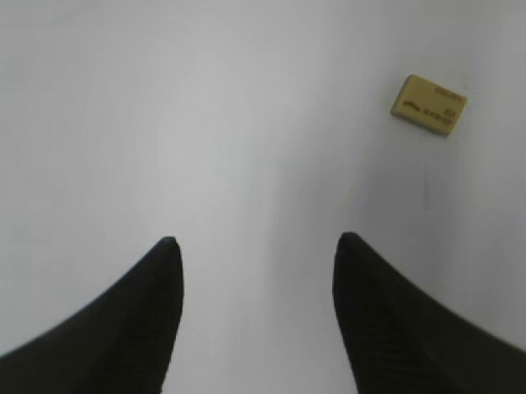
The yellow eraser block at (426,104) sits 135 millimetres from the gripper's fingertips.
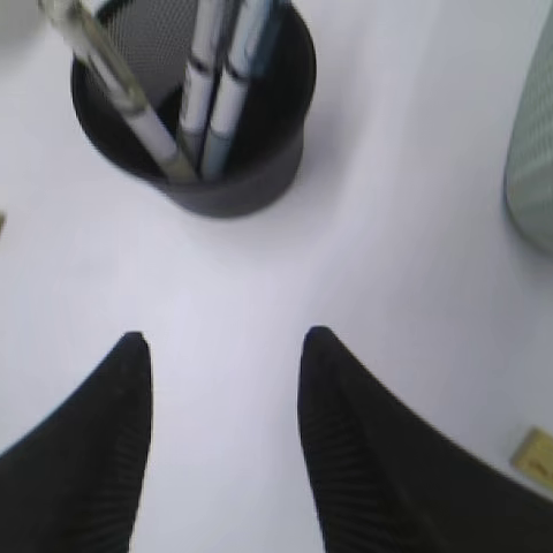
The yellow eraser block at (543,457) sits 191 millimetres from the gripper's fingertips.
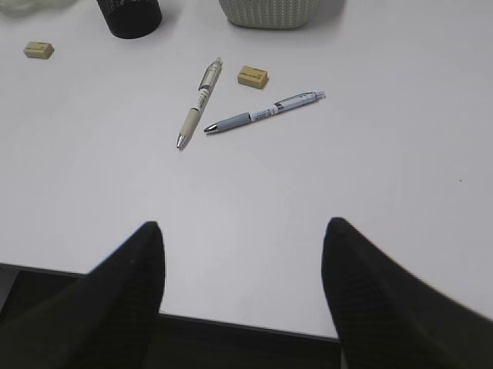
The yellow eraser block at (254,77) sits 354 millimetres from the gripper's fingertips.
